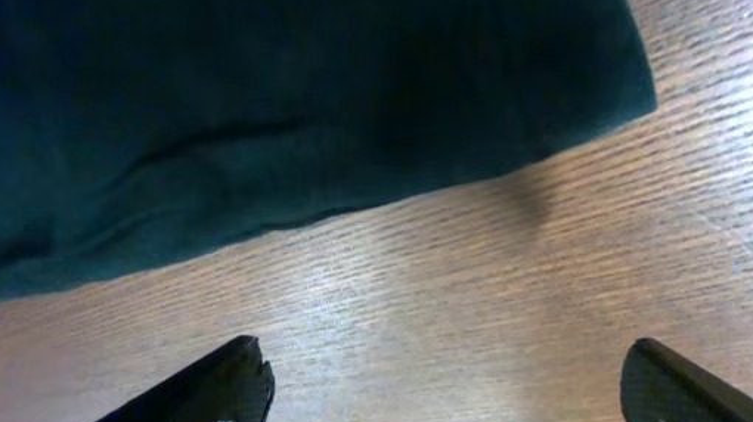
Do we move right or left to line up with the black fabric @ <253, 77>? Going by the photo, left.
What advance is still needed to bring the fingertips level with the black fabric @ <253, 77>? Roughly 1.5 inches.
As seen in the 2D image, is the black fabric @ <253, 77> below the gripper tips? No.
